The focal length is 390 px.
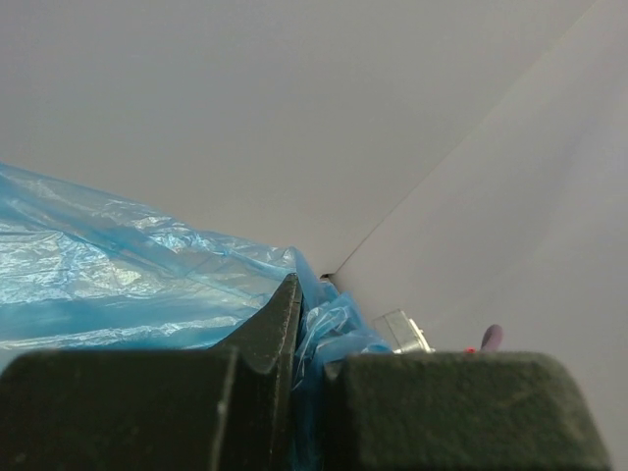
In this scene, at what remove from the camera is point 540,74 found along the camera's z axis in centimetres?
64.9

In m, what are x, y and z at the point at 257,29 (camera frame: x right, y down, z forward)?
(-0.051, -0.220, 0.403)

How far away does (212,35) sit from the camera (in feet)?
1.268

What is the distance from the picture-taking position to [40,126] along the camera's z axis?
37.9 centimetres

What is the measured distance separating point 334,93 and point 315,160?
0.388 feet

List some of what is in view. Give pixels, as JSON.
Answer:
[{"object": "blue film", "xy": [117, 275]}]

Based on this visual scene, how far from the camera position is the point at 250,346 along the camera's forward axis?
81 mm

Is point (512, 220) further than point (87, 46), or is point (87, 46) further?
point (512, 220)

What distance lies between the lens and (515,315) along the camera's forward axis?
0.677 metres

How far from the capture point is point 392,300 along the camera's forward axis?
86.3 cm

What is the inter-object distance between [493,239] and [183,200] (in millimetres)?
547

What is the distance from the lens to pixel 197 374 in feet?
0.117

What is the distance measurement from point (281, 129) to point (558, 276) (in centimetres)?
50.9

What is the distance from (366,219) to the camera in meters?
0.841

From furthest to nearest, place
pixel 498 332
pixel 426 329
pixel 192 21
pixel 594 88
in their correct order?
pixel 426 329 > pixel 498 332 > pixel 594 88 > pixel 192 21

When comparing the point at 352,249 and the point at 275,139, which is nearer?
the point at 275,139

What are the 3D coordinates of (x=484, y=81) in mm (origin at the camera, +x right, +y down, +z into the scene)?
(299, -264, 642)

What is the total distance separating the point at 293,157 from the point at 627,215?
0.505 m
